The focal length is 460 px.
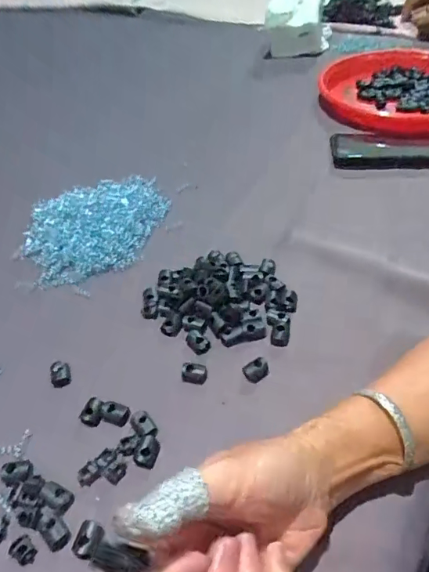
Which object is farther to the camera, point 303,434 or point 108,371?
point 108,371

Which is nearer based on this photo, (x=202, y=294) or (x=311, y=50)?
(x=202, y=294)

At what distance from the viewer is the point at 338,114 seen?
664 millimetres

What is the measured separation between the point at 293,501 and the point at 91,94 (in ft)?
4.815

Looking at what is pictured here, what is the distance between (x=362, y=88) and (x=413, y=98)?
0.082 metres

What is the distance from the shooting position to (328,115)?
679 mm

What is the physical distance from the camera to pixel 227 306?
406 mm

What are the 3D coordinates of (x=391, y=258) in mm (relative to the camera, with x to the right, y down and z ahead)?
(170, -26, 444)

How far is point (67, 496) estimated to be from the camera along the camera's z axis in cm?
31.1

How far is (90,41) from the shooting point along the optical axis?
1.326 meters

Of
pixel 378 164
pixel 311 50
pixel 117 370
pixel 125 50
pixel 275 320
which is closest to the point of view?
pixel 275 320

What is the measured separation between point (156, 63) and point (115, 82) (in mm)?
203

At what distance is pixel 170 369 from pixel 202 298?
0.245 metres

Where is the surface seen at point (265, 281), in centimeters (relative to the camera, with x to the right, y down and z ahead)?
(4.9, -0.4, 43.7)

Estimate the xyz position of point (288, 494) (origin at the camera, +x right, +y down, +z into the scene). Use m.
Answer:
(0.040, 0.111, 0.247)

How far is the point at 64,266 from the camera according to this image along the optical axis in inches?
18.89

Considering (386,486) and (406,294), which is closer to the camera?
(386,486)

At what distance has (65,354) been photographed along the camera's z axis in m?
0.641

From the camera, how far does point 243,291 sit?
0.424 metres

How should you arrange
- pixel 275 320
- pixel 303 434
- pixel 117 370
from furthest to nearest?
1. pixel 117 370
2. pixel 275 320
3. pixel 303 434

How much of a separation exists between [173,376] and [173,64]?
923 millimetres

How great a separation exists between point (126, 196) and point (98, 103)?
1.095 m

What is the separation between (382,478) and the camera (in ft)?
0.930
